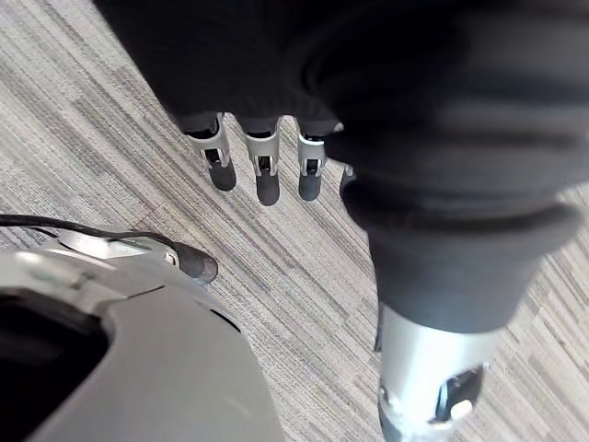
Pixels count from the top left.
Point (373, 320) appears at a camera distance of 65.2 cm.
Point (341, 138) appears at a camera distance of 6.8 cm.
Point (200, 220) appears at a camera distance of 55.5 cm.
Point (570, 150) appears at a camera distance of 4.9 cm.
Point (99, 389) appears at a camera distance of 8.2 cm.
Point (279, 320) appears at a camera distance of 59.4 cm.
